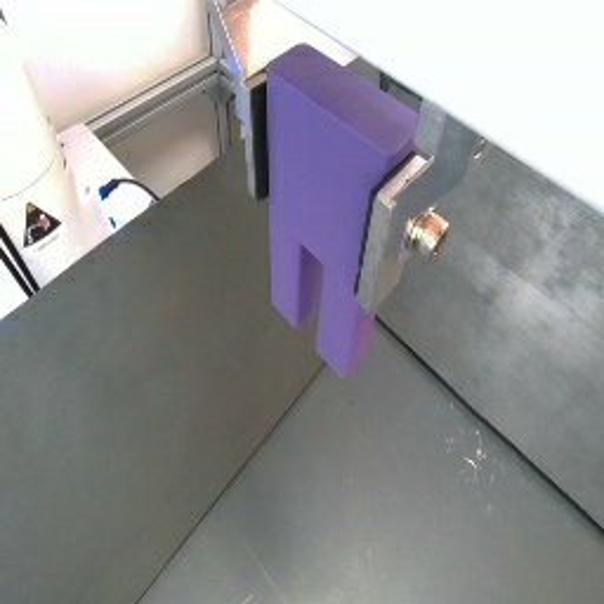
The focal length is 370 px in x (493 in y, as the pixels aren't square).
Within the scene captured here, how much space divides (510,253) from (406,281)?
0.11 m

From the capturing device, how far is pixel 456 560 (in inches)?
13.91

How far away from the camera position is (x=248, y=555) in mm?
345

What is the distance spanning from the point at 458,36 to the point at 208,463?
34.1 centimetres

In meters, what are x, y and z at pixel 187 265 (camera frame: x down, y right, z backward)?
(-0.027, -0.097, -0.334)

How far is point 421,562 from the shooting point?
35.0 cm

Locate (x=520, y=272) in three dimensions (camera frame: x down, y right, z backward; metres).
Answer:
(-0.026, 0.246, -0.401)

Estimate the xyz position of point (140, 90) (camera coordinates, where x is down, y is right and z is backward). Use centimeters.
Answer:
(-31.2, -30.1, -71.4)

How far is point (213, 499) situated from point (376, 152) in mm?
321

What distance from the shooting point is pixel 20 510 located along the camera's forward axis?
10.45 inches

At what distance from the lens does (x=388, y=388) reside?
43.4 cm

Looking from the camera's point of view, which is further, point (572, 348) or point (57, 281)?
point (572, 348)

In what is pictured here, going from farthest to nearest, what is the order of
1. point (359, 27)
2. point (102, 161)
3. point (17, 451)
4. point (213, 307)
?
point (102, 161), point (213, 307), point (17, 451), point (359, 27)

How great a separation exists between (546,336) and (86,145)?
66.4 centimetres

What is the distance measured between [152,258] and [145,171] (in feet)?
1.83

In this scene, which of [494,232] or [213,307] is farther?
[494,232]

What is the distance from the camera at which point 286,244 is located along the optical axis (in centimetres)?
16.8

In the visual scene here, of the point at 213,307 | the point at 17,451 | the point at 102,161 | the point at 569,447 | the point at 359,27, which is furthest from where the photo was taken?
the point at 102,161

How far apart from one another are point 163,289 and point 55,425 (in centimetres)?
11.3

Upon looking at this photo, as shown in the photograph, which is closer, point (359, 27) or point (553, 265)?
point (359, 27)

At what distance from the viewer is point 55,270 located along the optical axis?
0.39 metres

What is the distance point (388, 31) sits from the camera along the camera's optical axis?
80 millimetres

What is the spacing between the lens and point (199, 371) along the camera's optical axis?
0.34 metres
